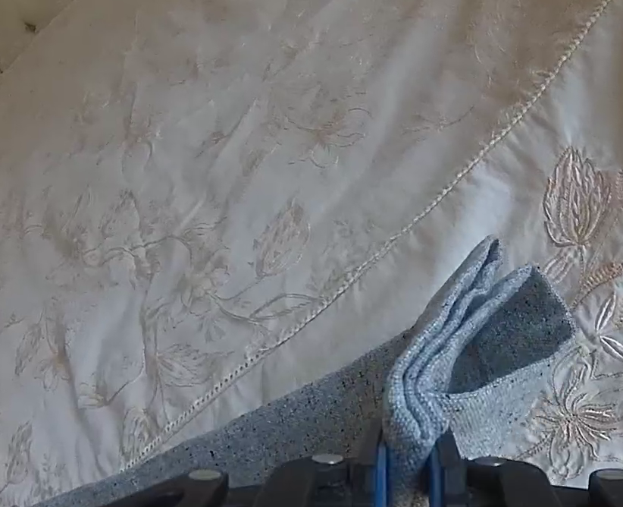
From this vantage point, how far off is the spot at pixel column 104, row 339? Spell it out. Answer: Forty-six centimetres.
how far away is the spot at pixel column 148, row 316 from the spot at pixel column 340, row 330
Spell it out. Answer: Nineteen centimetres.
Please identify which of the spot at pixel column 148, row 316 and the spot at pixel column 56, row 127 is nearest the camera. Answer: The spot at pixel column 148, row 316.
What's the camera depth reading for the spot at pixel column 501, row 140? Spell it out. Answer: Thirty-one centimetres.
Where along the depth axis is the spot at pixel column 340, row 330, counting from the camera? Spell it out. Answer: Thirty-two centimetres.
